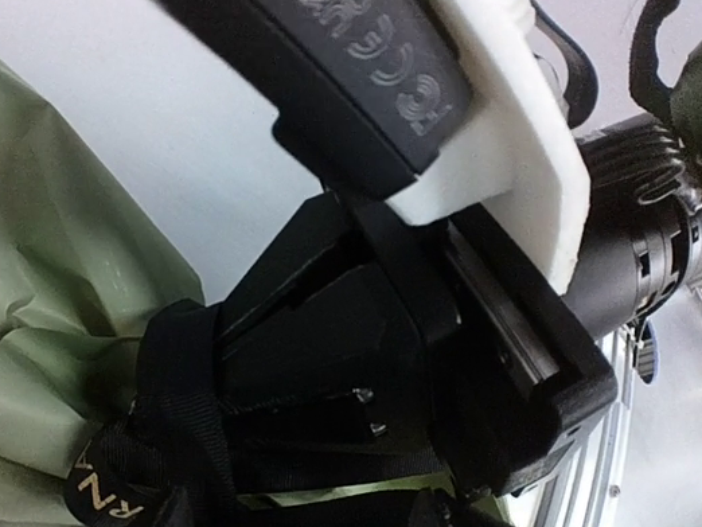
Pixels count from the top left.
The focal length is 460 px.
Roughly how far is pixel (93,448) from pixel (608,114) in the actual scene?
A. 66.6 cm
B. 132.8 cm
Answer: A. 66.6 cm
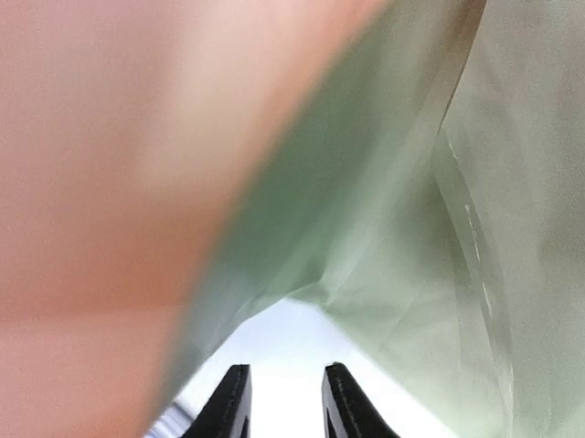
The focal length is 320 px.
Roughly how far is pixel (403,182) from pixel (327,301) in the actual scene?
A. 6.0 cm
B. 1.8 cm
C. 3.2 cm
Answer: A. 6.0 cm
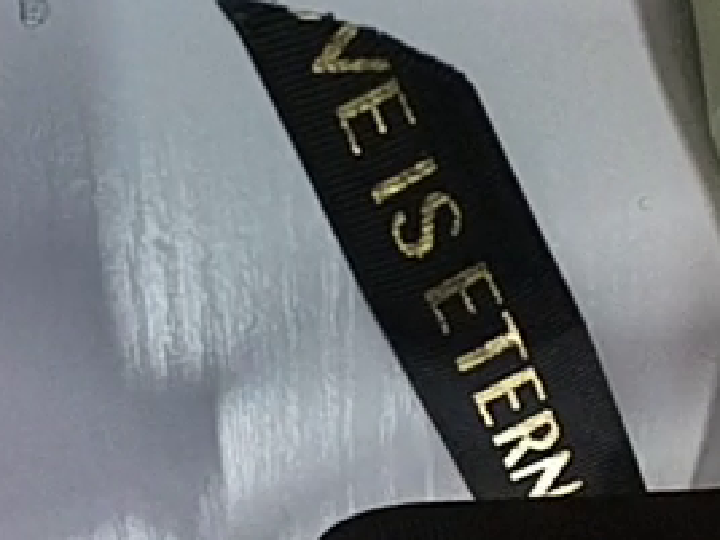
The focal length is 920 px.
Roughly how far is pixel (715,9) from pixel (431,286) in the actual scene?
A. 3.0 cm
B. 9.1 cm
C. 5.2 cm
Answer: C. 5.2 cm
